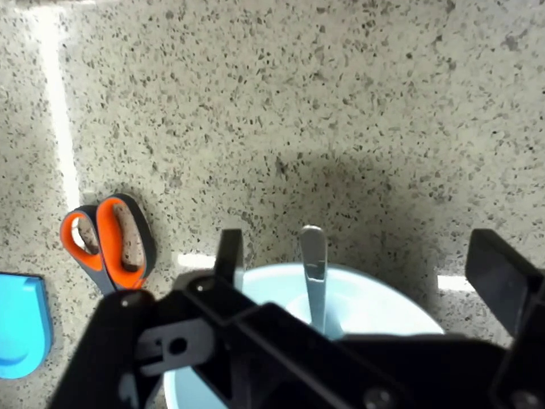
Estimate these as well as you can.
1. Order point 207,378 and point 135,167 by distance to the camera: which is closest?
point 207,378
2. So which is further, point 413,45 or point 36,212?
point 36,212
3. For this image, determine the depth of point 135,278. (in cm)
32.9 cm
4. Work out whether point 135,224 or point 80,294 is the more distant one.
point 80,294
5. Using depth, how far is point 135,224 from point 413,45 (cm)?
22.7 cm
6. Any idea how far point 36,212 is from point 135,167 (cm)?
10.4 cm
